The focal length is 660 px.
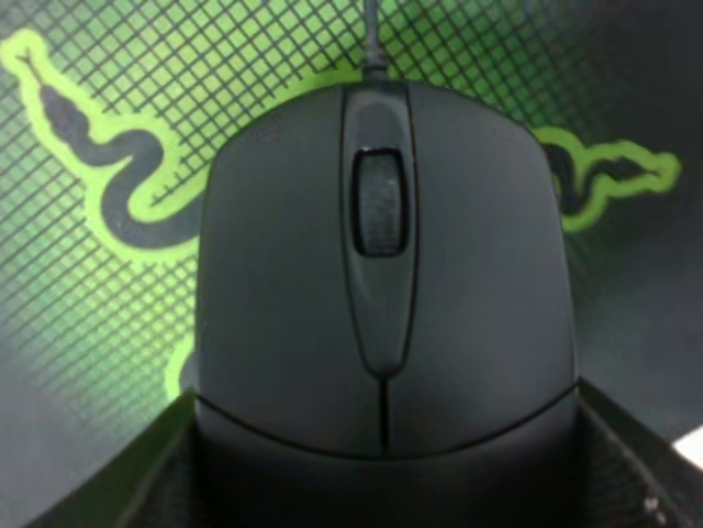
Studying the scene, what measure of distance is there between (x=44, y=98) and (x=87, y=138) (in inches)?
0.43

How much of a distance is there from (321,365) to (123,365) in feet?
0.302

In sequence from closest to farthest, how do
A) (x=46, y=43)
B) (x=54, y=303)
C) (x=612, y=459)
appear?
(x=612, y=459), (x=46, y=43), (x=54, y=303)

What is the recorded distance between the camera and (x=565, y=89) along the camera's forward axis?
0.477 feet

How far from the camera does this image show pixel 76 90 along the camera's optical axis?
5.40 inches

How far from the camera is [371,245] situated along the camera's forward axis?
90 mm

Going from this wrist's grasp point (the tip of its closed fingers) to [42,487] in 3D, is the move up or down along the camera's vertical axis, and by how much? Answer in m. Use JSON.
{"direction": "down", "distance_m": 0.027}

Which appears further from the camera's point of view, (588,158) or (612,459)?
(588,158)

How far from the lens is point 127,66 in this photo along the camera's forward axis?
0.447 feet

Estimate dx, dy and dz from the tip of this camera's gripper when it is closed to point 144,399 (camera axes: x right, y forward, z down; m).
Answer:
(-0.056, 0.043, 0.003)

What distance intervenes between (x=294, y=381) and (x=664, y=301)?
0.118m

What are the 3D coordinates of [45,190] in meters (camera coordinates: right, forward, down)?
(-0.067, 0.144, -0.017)

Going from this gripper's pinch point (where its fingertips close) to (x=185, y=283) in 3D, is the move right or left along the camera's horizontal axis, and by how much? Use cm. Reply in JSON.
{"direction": "left", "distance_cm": 4.3}

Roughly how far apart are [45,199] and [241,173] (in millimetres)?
68

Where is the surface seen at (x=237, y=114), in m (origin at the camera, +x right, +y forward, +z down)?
(-0.025, 0.142, -0.032)

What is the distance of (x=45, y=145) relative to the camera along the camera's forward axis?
0.462 feet

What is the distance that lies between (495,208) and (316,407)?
0.122ft

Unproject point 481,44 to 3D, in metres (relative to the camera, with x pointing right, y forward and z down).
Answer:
(0.026, 0.140, -0.047)

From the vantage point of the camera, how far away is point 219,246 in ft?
0.315

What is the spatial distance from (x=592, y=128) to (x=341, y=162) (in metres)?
0.080

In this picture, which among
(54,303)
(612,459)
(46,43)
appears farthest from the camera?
(54,303)

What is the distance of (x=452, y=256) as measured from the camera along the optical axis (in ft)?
0.296

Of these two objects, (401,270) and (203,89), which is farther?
(203,89)

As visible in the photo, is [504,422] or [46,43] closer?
[504,422]

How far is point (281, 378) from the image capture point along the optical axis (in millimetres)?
88

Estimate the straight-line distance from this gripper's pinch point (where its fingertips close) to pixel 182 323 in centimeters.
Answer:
6.0

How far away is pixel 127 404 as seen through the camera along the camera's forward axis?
0.547ft
